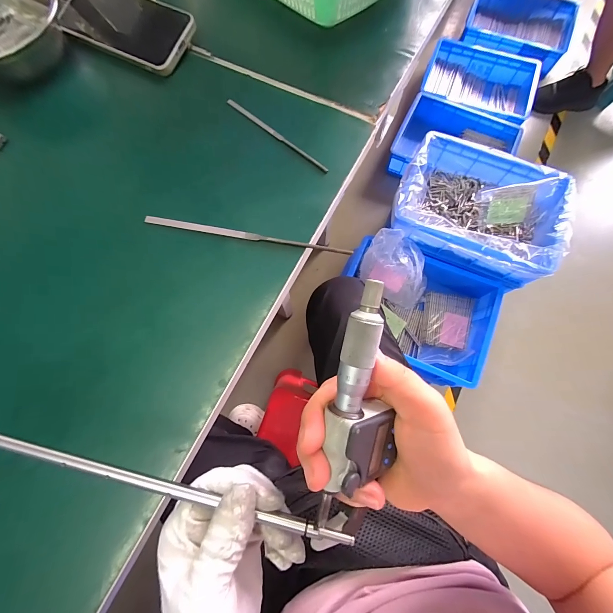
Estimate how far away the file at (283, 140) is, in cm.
30.3
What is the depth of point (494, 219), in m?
0.73
